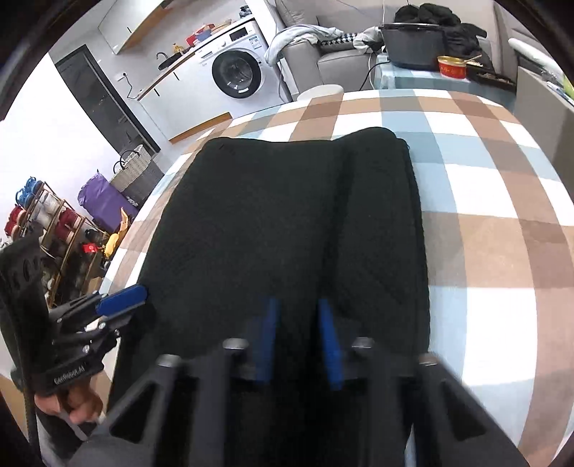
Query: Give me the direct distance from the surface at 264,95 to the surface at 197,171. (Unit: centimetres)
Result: 167.2 centimetres
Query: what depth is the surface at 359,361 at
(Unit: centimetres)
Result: 7.1 centimetres
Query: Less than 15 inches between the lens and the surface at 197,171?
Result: yes
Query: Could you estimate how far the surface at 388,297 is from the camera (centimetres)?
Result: 10.7 centimetres
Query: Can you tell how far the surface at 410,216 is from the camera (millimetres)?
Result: 127 millimetres
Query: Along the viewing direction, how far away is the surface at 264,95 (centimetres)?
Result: 145.3 centimetres
